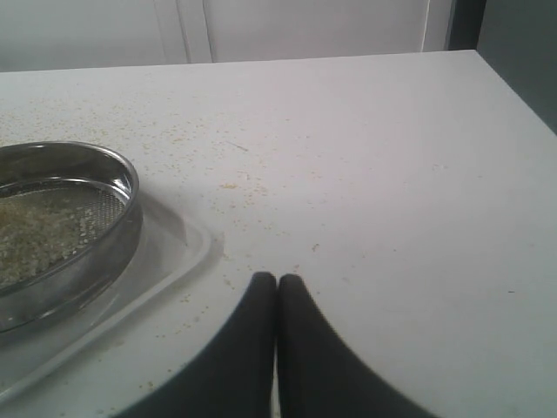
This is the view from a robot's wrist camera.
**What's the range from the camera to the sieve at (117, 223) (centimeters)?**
30.2 centimeters

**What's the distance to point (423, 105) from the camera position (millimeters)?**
526 millimeters

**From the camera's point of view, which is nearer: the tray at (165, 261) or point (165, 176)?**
the tray at (165, 261)

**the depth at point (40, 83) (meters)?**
0.655 meters

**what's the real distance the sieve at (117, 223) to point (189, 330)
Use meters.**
0.089 meters

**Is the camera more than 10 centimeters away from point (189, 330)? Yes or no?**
yes

